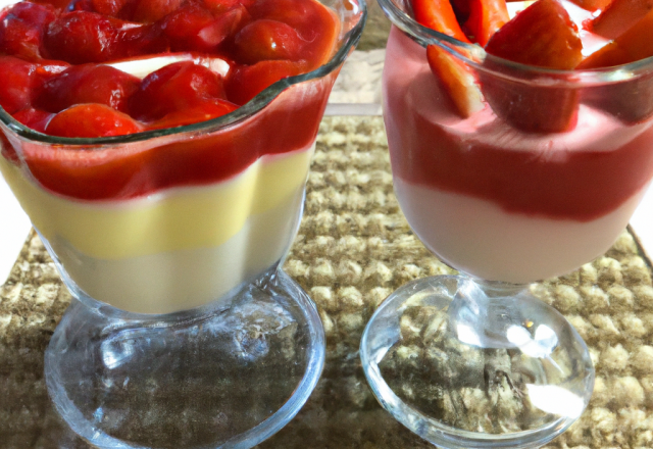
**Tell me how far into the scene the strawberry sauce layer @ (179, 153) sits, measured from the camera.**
The range from the camera to the strawberry sauce layer @ (179, 153) is 0.244 m.

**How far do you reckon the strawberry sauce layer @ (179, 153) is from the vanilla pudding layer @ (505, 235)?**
The strawberry sauce layer @ (179, 153) and the vanilla pudding layer @ (505, 235) sit about 0.093 m from each other.

